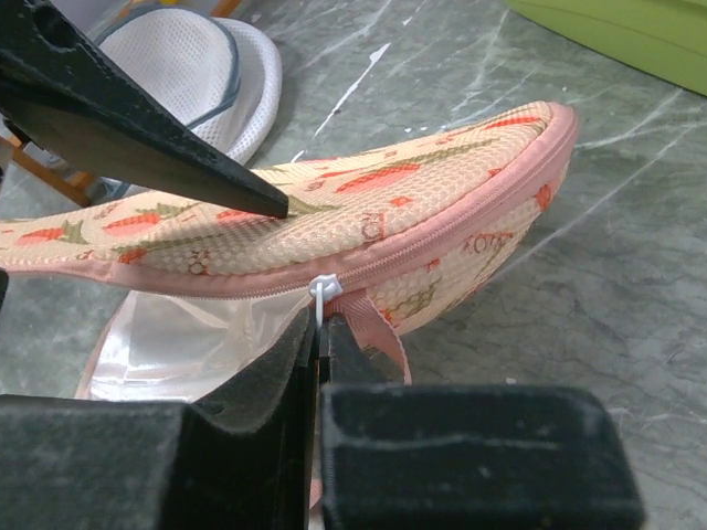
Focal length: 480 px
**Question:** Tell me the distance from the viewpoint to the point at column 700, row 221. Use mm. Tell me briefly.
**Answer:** Around 225mm.

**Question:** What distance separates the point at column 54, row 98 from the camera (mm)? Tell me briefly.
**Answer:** 103mm.

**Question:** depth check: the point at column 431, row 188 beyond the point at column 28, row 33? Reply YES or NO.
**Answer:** YES

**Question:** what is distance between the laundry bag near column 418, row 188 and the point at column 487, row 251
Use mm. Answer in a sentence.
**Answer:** I'd say 30mm.

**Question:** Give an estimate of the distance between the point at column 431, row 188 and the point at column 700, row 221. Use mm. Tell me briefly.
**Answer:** Roughly 159mm in a straight line.

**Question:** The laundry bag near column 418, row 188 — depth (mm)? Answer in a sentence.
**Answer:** The depth is 149mm.

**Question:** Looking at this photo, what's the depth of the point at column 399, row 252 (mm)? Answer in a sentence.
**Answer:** It's roughly 137mm from the lens.

